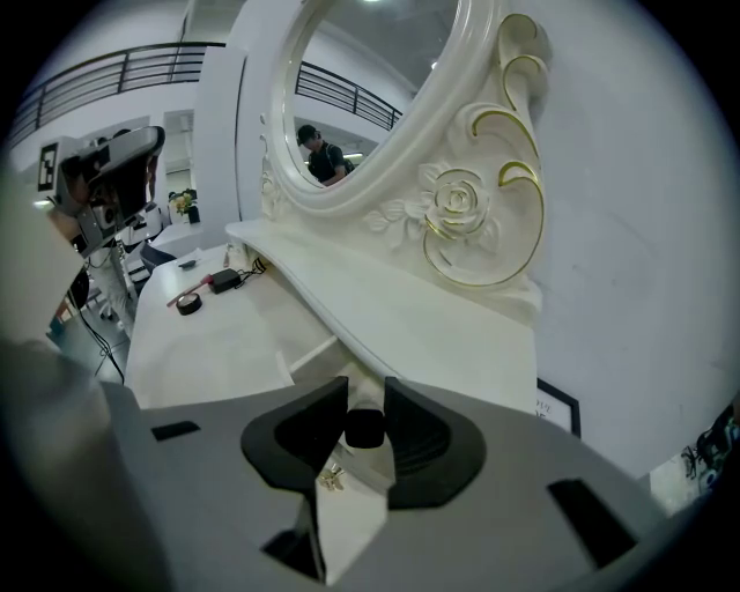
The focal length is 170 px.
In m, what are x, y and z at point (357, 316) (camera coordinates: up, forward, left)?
(-0.020, 0.154, 0.012)

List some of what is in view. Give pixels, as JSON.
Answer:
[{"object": "white drawer", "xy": [347, 515]}]

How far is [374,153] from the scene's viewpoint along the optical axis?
18.6cm

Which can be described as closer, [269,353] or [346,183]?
[269,353]

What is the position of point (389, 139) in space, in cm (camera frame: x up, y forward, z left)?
(18.1, 16.5, -2.0)

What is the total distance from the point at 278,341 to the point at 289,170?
37.3 cm

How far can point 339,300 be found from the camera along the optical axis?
0.171m

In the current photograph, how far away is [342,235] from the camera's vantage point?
0.293 m

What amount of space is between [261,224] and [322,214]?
273 mm

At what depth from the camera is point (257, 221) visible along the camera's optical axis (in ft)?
1.586

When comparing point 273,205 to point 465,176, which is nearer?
point 465,176

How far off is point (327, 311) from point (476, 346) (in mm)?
135

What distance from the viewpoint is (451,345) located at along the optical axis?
13.3 centimetres

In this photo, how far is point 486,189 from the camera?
5.24 inches

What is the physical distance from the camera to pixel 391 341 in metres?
0.134

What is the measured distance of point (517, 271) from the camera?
140 millimetres

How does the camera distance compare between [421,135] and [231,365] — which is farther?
[231,365]

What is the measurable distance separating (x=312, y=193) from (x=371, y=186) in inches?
5.66
